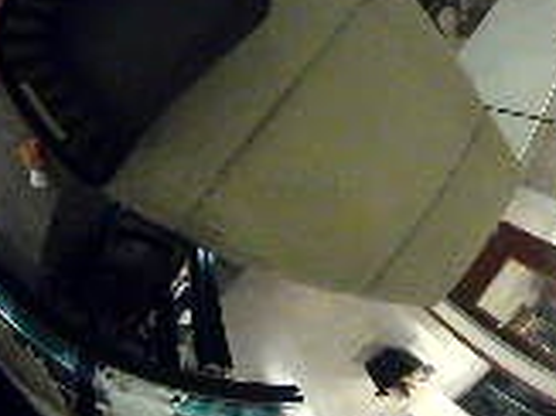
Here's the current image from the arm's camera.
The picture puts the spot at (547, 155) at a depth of 139 cm.
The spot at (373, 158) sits 57 cm from the camera.
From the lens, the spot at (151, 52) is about 37 cm away.
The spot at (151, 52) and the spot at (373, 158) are 51 cm apart.
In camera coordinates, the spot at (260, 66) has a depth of 42 cm.
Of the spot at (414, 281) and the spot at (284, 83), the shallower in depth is the spot at (284, 83).
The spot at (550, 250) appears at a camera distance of 130 cm.
